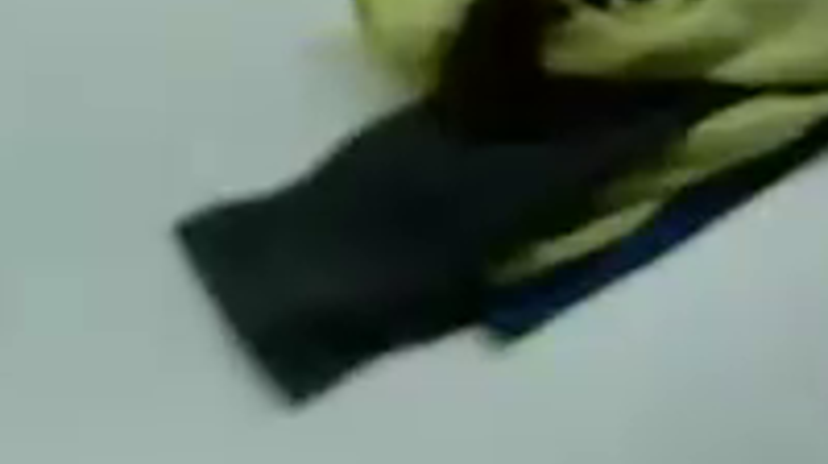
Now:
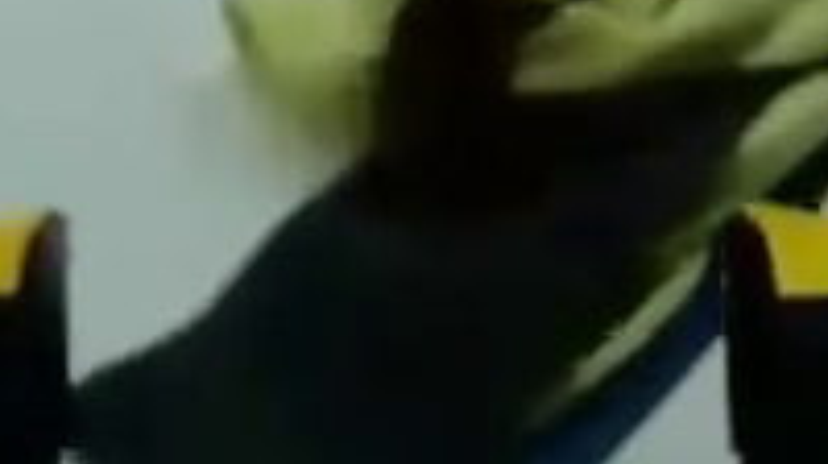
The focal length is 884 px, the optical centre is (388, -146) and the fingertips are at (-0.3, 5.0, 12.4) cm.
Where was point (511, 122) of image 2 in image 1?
[536, 87]
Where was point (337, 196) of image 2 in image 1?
[406, 116]
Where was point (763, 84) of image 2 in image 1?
[725, 93]
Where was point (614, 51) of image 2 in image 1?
[612, 49]
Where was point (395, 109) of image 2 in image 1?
[456, 66]
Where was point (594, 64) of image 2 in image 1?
[598, 56]
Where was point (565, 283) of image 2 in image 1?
[544, 198]
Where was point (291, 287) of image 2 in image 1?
[359, 170]
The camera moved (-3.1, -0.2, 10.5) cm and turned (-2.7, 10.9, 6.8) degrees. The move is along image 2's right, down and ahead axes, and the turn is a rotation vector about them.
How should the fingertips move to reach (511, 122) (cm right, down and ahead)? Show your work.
Same point in image 1: (536, 87)
Lens distortion: small
With the camera's turn undone = (536, 87) rotated by (2.7, -10.9, -6.8) degrees = (389, 31)
Disparity in x = 389 - 511 = -122 px
Pixels from centre = 389 - 388 = 1 px
Depth = (focal length * move right - pixels from centre * move ahead) / disparity = (884 * (-3.1) - 1 * 10.5) / (-122) = (-2740.4 - 10.5) / (-122) = -2750.9 / (-122) = 22.5 cm
Right of the camera ≈ 3.2 cm
Down from the camera ≈ 7.1 cm
From the fingertips = (right, down, depth) - fingertips = (3.2, 7.1, 22.5) - (-0.3, 5.0, 12.4) = (3.5, 2.1, 10.1) cm
Between the fingers? no
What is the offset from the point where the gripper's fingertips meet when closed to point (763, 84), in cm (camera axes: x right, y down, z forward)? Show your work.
Same point in image 1: (725, 93)
Lens distortion: large, but it mostly cancels out here
With the camera's turn undone = (725, 93) rotated by (2.7, -10.9, -6.8) degrees = (563, 8)
Disparity in x = 563 - 763 = -200 px
Pixels from centre = 563 - 388 = 175 px
Depth = (focal length * move right - pixels from centre * move ahead) / disparity = (884 * (-3.1) - 175 * 10.5) / (-200) = (-2740.4 - 1837.5) / (-200) = -4577.9 / (-200) = 22.9 cm
Right of the camera ≈ 10.7 cm
Down from the camera ≈ 6.6 cm
From the fingertips = (right, down, depth) - fingertips = (10.7, 6.6, 22.9) - (-0.3, 5.0, 12.4) = (11.0, 1.6, 10.5) cm
Between the fingers? no
